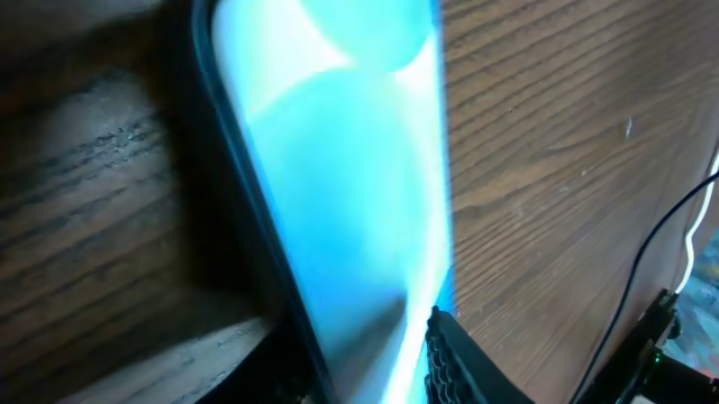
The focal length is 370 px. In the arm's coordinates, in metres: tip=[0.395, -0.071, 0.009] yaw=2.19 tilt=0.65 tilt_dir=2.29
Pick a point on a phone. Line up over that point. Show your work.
Phone: at (320, 73)
Where the gripper would land: (345, 320)
Error right in the image ≈ -0.001 m
Error up in the image ≈ 0.063 m
Image right, in the arm's axes = (cos(yaw), sin(yaw)) = (cos(2.19), sin(2.19)) = (-0.580, 0.814)
Image up, in the arm's axes = (-sin(yaw), cos(yaw)) = (-0.814, -0.580)
Move = error right * image right + error up * image up = -0.001 * (-0.580, 0.814) + 0.063 * (-0.814, -0.580) = (-0.051, -0.037) m
Target = tip + move = (0.395, -0.071) + (-0.051, -0.037) = (0.344, -0.108) m
Distance to move = sqrt((-0.051)^2 + (-0.037)^2) = 0.063 m
Lined up before the move (within 0.02 m)? 0.063 >= 0.02, so no
